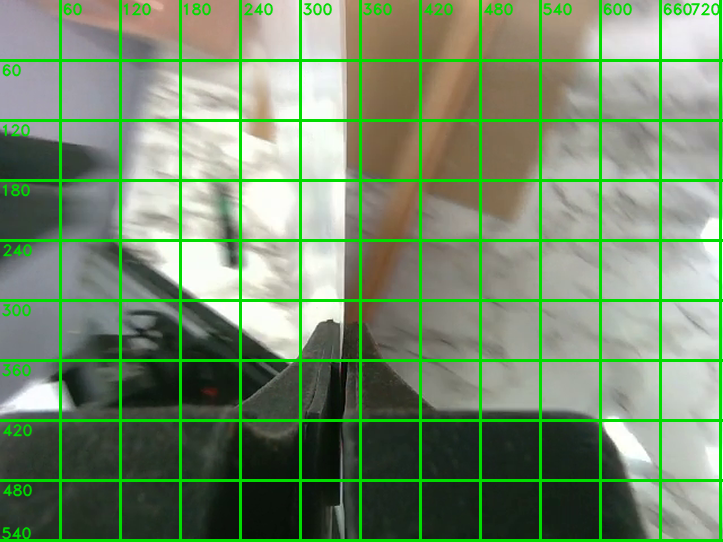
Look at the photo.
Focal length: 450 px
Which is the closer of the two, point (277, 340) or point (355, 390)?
point (355, 390)
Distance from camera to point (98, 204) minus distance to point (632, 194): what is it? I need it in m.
0.337
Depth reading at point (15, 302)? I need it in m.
0.604
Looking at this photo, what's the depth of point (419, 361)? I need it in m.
0.384
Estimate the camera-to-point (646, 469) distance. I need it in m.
0.298
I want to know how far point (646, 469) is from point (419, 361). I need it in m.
0.177
